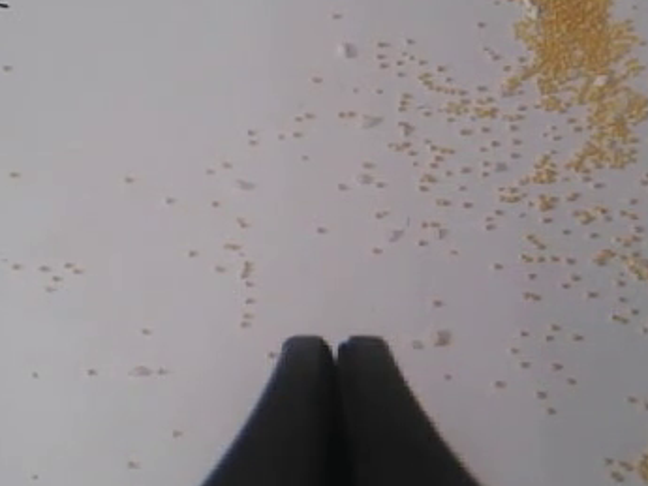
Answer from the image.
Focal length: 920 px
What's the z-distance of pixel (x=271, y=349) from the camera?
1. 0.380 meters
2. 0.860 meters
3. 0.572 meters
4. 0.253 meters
4. 0.253 meters
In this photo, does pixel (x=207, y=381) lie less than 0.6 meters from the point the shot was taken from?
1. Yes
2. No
1. Yes
